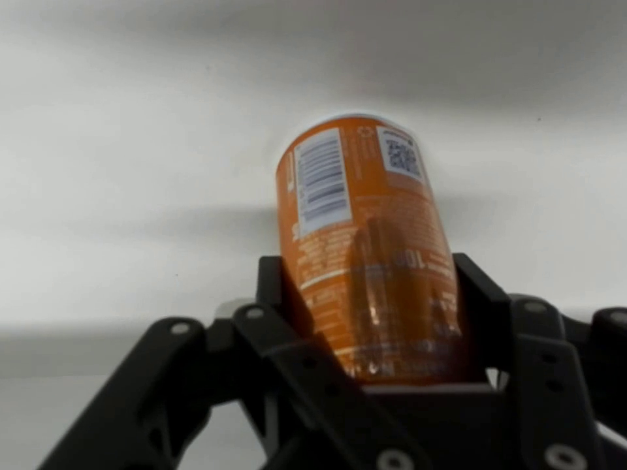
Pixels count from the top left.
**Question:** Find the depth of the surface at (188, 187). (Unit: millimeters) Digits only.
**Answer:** 191

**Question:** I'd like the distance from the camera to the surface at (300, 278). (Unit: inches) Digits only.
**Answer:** 5.6

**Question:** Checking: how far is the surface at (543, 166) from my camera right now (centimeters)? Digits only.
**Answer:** 20.6

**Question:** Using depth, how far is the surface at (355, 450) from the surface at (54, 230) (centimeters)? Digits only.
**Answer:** 18.1

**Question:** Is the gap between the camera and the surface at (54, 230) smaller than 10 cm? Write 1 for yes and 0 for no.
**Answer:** 0

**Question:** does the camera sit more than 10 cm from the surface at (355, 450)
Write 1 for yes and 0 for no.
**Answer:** 0

